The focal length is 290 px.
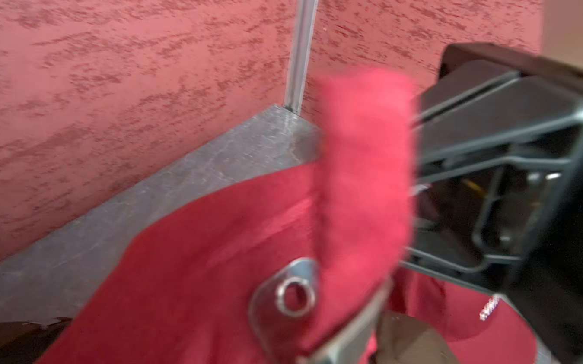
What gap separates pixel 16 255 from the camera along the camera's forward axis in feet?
1.415

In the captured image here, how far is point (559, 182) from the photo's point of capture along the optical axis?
0.238 feet

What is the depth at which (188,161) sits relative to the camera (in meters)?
0.597

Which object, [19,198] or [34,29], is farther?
[19,198]

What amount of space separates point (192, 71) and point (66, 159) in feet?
0.720

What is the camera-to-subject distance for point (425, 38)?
56.4cm

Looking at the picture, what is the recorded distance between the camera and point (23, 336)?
0.295 m

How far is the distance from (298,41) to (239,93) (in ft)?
0.676

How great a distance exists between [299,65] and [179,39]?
35.1 centimetres

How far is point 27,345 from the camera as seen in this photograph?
1.001ft

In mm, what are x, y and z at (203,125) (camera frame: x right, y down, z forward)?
(-171, -107, 609)

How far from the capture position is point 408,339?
0.288 meters

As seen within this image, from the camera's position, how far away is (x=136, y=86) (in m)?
0.459

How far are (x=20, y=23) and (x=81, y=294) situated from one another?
29.4cm

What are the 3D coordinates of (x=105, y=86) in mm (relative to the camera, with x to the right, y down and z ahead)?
(-246, -121, 425)

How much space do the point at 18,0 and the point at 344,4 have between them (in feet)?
1.764

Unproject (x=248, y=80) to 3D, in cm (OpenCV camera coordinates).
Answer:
(-8.9, -20.9, 65.4)

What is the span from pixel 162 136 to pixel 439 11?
1.836 ft

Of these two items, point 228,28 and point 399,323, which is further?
point 228,28

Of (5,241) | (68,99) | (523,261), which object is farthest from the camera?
(5,241)

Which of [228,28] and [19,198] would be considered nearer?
[19,198]

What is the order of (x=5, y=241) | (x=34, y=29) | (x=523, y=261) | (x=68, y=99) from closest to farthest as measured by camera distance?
(x=523, y=261) → (x=34, y=29) → (x=68, y=99) → (x=5, y=241)

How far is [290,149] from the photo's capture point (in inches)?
26.52
